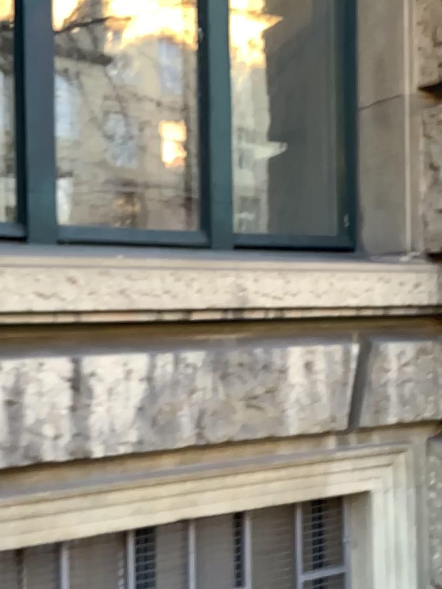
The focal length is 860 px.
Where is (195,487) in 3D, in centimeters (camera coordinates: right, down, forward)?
(-7, 49, 220)

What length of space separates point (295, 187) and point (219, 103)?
1130 mm

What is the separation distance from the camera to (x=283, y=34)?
3.61 m

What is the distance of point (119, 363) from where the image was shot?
206 cm

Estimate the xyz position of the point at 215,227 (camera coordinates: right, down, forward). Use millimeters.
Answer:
(-17, -200, 2563)

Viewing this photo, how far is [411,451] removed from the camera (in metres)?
2.52

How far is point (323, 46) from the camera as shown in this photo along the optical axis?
11.5ft

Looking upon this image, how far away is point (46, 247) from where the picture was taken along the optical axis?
2089 millimetres

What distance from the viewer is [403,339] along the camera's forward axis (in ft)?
7.97

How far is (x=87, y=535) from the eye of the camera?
215cm

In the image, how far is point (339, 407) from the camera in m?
2.38

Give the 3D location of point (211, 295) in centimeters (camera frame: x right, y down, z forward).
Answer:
(-2, 0, 216)

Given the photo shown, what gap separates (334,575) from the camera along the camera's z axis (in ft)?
8.68

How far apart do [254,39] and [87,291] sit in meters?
2.07

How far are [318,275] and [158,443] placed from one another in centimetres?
61
